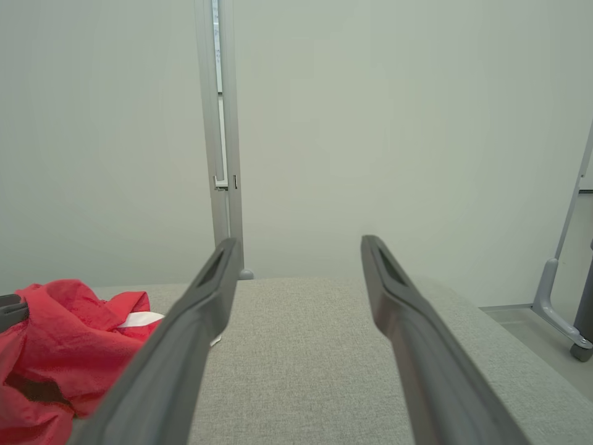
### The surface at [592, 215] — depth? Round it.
The camera is 230 centimeters from the surface at [592, 215].

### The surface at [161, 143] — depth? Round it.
The camera is 71 centimeters from the surface at [161, 143].

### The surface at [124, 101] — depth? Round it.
The camera is 67 centimeters from the surface at [124, 101].

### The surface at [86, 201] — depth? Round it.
The camera is 72 centimeters from the surface at [86, 201].

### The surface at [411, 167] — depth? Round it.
The camera is 81 centimeters from the surface at [411, 167].

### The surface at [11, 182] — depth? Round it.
The camera is 69 centimeters from the surface at [11, 182].

